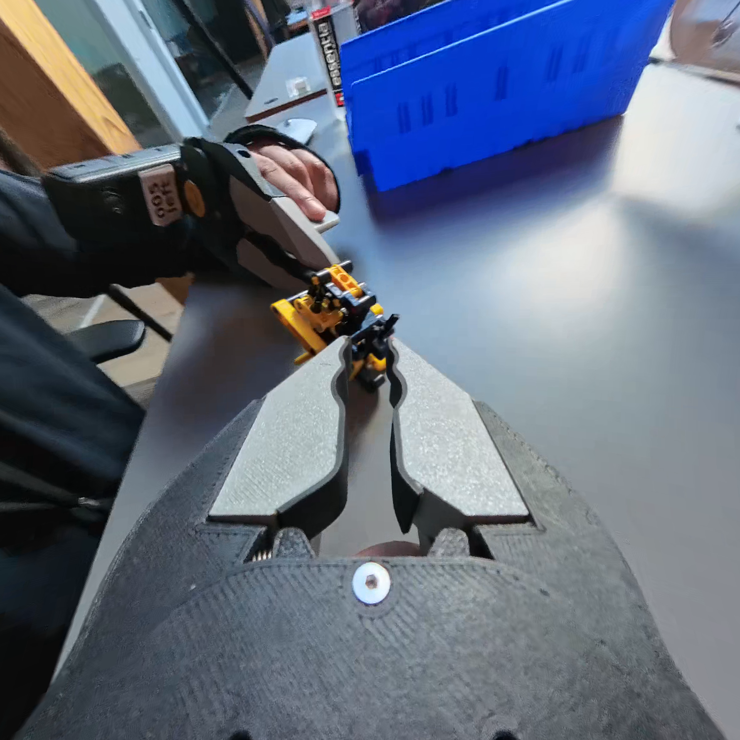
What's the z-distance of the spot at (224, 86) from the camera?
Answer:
491.6 cm
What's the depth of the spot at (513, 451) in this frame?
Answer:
7.9 cm
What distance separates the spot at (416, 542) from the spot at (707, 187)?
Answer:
33.1 cm
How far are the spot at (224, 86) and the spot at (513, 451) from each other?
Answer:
701.2 cm
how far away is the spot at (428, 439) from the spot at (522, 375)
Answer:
13.0 cm
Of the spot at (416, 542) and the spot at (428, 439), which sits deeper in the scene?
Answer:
the spot at (416, 542)
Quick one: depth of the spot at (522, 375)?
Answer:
18.6 cm
